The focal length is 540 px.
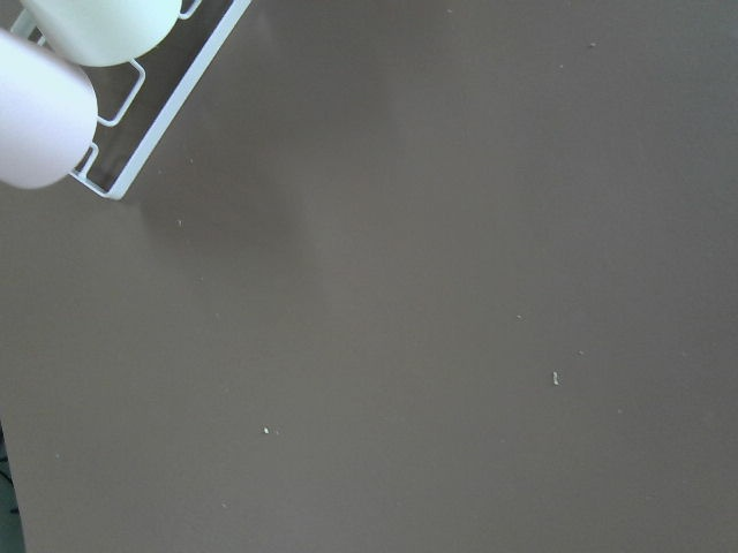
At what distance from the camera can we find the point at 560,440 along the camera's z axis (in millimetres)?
327

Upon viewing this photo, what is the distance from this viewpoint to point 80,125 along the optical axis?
0.898 feet

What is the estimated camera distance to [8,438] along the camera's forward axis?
14.74 inches

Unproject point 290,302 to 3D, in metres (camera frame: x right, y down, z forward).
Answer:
(-0.052, 0.015, 0.350)

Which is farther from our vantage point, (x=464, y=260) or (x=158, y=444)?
(x=158, y=444)

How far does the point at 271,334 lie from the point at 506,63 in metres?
0.228

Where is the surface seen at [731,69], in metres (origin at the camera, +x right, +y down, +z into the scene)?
(0.216, -0.125, 0.318)

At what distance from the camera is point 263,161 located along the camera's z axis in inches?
13.93

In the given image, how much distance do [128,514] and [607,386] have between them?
0.323 m

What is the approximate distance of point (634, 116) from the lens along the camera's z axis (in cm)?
32.4

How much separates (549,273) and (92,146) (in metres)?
0.313

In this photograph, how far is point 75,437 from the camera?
36.8 centimetres

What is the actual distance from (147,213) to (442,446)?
0.815 feet

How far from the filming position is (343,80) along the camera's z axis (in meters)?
0.348

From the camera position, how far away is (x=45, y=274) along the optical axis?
0.373m

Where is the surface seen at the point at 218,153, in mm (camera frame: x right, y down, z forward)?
(-101, -84, 358)

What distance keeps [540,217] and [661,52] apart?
12.2 centimetres

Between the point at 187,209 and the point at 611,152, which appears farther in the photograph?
the point at 187,209

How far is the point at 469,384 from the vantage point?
335 millimetres

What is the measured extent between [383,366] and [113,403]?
187mm
